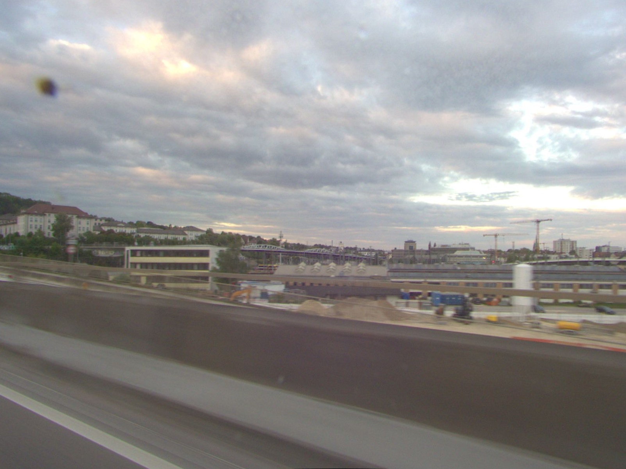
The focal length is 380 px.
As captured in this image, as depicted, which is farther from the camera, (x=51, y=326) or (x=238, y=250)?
(x=238, y=250)

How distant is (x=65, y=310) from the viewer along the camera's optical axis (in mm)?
6010

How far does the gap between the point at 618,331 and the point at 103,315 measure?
7131cm

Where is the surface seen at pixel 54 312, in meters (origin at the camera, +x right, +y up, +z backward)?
(-3.94, -1.15, -6.15)

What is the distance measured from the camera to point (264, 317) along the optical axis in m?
20.0

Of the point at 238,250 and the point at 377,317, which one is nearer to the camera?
the point at 377,317

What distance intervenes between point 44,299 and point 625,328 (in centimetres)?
7326

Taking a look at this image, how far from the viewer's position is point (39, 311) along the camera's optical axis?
6477 millimetres

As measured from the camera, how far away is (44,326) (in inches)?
247

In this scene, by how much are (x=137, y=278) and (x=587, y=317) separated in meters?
77.4

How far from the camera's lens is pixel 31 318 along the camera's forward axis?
6.57 meters

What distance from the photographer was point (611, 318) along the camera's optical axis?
68940 mm

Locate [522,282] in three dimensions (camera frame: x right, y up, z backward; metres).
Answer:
(32.62, -7.13, -57.66)

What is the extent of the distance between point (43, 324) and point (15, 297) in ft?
4.48

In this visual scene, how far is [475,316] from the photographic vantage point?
69.4 meters

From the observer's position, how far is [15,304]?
691 cm

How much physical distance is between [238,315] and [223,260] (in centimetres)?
6110

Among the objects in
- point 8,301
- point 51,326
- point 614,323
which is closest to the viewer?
point 51,326

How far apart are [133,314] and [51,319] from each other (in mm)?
2154

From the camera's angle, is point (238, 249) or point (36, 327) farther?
point (238, 249)

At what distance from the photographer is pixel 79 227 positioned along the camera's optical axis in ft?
102

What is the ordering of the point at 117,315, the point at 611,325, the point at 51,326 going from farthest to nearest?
the point at 611,325
the point at 51,326
the point at 117,315

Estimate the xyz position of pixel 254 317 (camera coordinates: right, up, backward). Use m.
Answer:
(-3.04, -4.18, -20.38)
